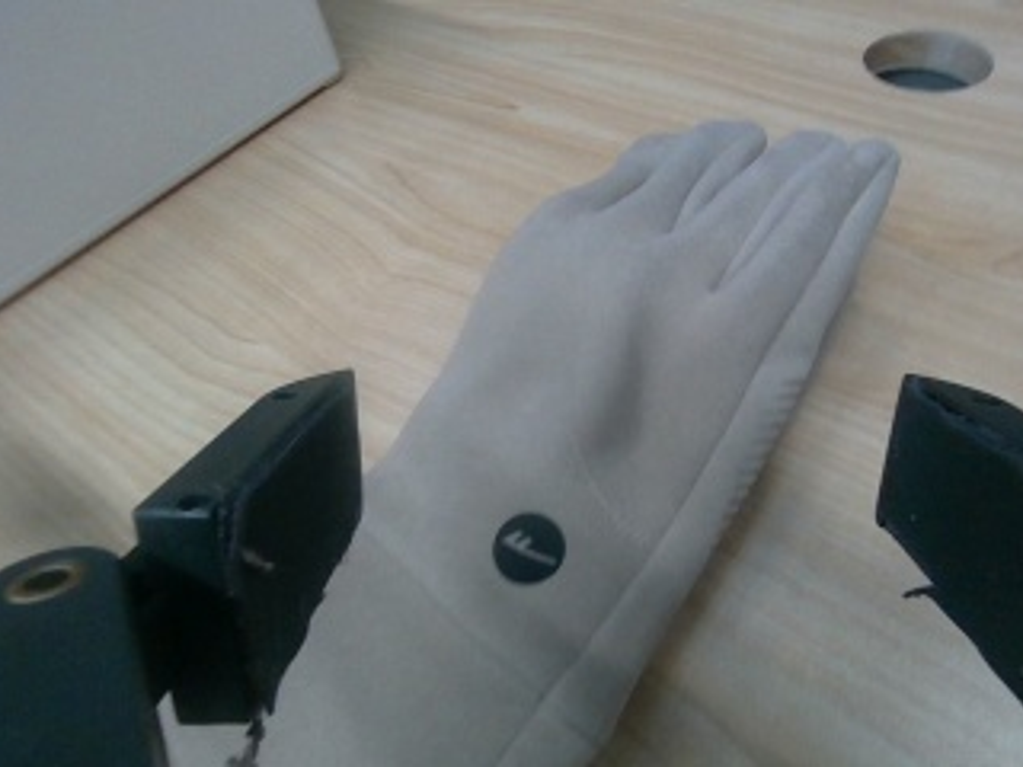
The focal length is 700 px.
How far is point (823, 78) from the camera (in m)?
0.293
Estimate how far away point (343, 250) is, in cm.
26.1
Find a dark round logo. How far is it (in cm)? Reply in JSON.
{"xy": [525, 548], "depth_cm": 14.5}
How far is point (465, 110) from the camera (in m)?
0.310
